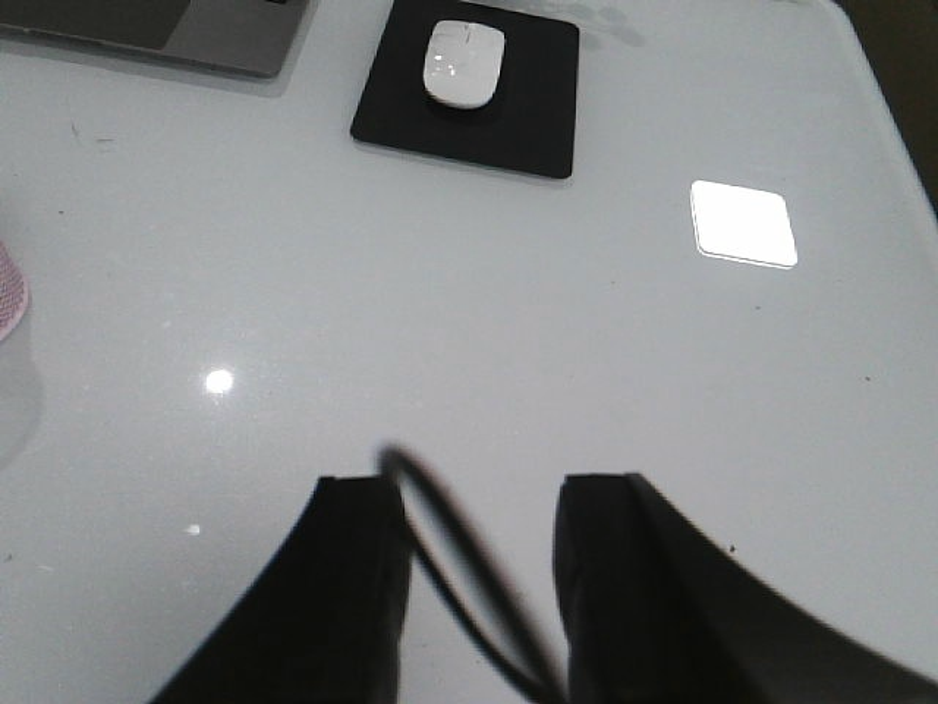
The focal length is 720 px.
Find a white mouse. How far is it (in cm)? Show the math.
Position in the image: (463, 50)
Endpoints: (425, 58), (498, 71)
Size in the image = sqrt((498 - 425)**2 + (71 - 58)**2) = 74 px
Real size ~ 5.7 cm
Depth = focal length * real size / size in the image = 720 * 5.7 / 74 = 55.5 cm
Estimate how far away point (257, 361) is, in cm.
40.2
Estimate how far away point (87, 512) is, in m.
0.34
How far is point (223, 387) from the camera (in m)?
0.39
